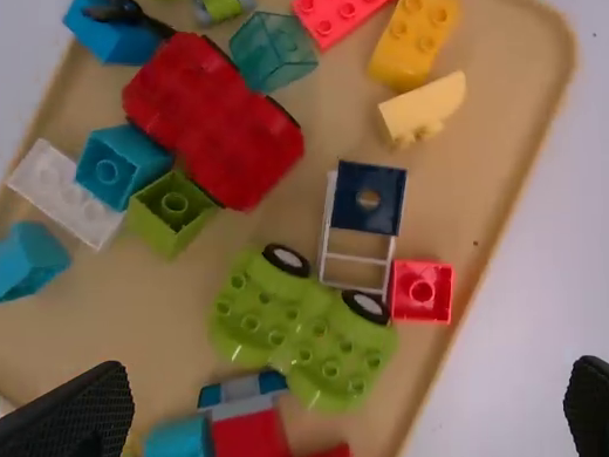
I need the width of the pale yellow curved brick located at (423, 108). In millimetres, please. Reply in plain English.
Measured across, the pale yellow curved brick located at (423, 108) comes to 25 mm.

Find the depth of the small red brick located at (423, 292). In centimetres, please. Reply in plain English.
Seen from the camera, the small red brick located at (423, 292) lies at a depth of 24.5 cm.

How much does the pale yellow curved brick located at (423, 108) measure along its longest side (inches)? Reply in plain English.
At full length, the pale yellow curved brick located at (423, 108) measures close to 1.8 in.

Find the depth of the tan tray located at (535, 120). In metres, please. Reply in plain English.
The tan tray located at (535, 120) sits 0.265 m from the camera.

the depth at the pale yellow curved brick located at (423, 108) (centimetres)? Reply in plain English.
Seen from the camera, the pale yellow curved brick located at (423, 108) lies at a depth of 23.8 cm.

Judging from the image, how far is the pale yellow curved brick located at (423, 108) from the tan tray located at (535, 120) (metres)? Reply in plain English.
Measured point to point, the pale yellow curved brick located at (423, 108) and the tan tray located at (535, 120) are 0.075 m apart.

